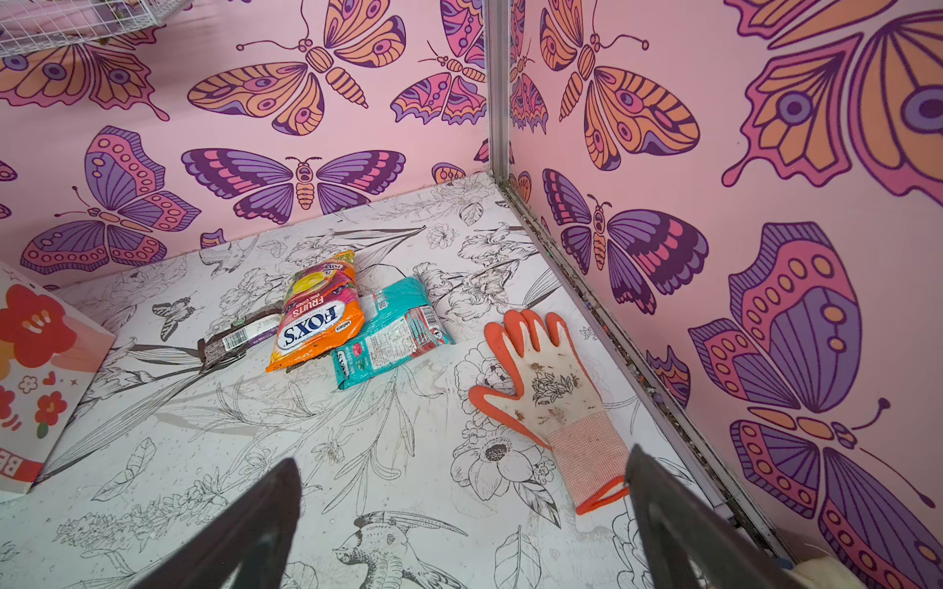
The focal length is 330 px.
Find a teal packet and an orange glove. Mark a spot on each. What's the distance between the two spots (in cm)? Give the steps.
Teal packet: pixel (404, 332), depth ≈ 42.9 cm
Orange glove: pixel (555, 410), depth ≈ 35.7 cm
Offset across the image ≈ 18.7 cm
Depth offset = 42.9 - 35.7 = 7.2 cm
Distance = √(offset across the image² + depth offset²) = √(18.7² + 7.2²) = 20.0 cm
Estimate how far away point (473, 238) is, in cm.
57.6
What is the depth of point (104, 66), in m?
0.47
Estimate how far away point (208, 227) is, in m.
0.65
